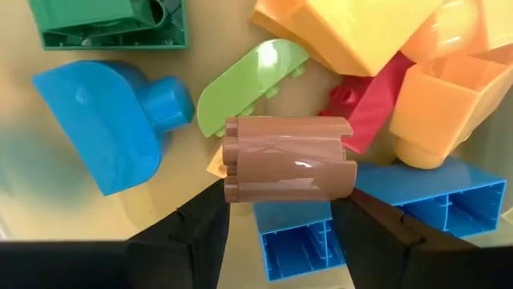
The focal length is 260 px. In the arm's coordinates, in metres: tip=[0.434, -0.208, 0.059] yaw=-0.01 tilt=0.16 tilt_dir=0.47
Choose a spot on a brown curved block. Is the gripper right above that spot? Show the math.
Brown curved block: at (288, 157)
Spot straight below the gripper: (259, 147)
Error right in the image ~ -0.002 m
Error up in the image ~ 0.022 m, after correcting for the viewing angle (in raw pixels, the point is below the landing spot)
Image right, in the arm's axes = (cos(yaw), sin(yaw)) = (cos(-0.01), sin(-0.01)) = (1.000, -0.010)
Image up, in the arm's axes = (-sin(yaw), cos(yaw)) = (0.010, 1.000)
Move = error right * image right + error up * image up = -0.002 * (1.000, -0.010) + 0.022 * (0.010, 1.000) = (-0.002, 0.022) m
Target = tip + move = (0.434, -0.208) + (-0.002, 0.022) = (0.432, -0.186) m
Length of the move = sqrt((-0.002)**2 + 0.022**2) = 0.022 m
Lined up (within 0.02 m)? 0.022 >= 0.02, so no
